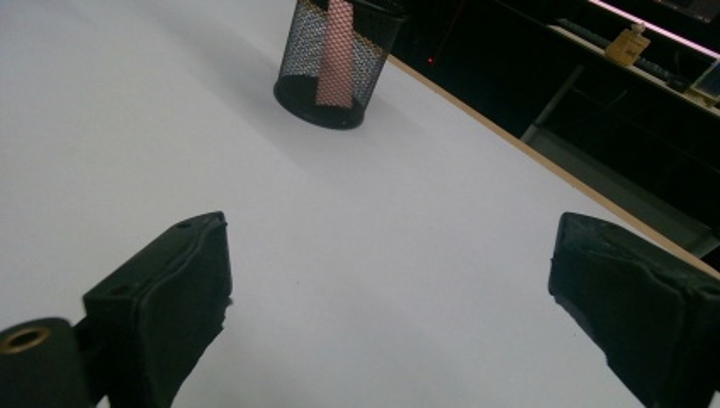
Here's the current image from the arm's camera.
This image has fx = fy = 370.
what is distance of the surface at (x=21, y=58) to the camera
Reply in plain English.
The depth is 0.227 m.
What is the depth value of the surface at (x=250, y=194)? Reply in plain English.
Approximately 0.214 m.
Which is closer to where the photo was taken from, the surface at (x=267, y=320) or the surface at (x=279, y=155)? Reply in plain English.
That's the surface at (x=267, y=320).
For the log: distance between the surface at (x=267, y=320) and the surface at (x=250, y=194)? Reply in plain English.
I get 0.081 m.
Given the surface at (x=43, y=379) and the surface at (x=284, y=223), return the one closer to the camera. Reply in plain English.
The surface at (x=43, y=379) is the nearer one.
Depth to the surface at (x=308, y=247), please. Reply in plain English.
The surface at (x=308, y=247) sits about 0.200 m away.
